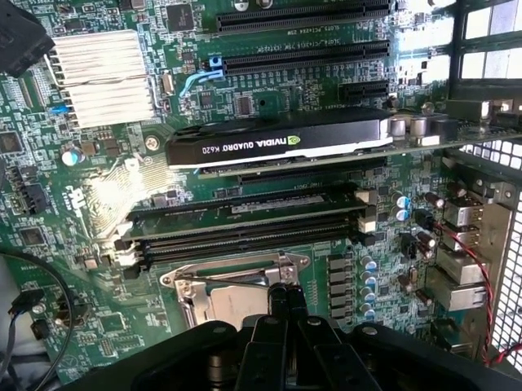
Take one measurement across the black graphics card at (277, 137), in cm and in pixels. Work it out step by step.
Physical size ≈ 8.5 cm
Edges: (167, 149), (387, 126)
Size in pixels = √((387 - 167)² + (149 - 126)²) = 221 px
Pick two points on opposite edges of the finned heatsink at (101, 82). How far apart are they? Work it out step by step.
Physical size ≈ 4.4 cm
Edges: (95, 33), (107, 125)
Size in pixels = √((107 - 95)² + (125 - 33)²) = 93 px
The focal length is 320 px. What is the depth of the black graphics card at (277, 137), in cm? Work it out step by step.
Depth = focal length · physical size / size in pixels = 320 · 8.5 / 221 = 12.3 cm
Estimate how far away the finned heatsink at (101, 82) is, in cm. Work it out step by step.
Depth = focal length · physical size / size in pixels = 320 · 4.4 / 93 = 15.1 cm
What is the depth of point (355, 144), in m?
0.122
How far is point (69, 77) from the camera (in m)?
0.161
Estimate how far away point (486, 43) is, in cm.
16.0
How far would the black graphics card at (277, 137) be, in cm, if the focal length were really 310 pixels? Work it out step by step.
Depth = focal length · physical size / size in pixels = 310 · 8.5 / 221 = 11.9 cm
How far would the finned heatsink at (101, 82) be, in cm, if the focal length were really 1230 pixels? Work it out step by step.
Depth = focal length · physical size / size in pixels = 1230 · 4.4 / 93 = 58.2 cm
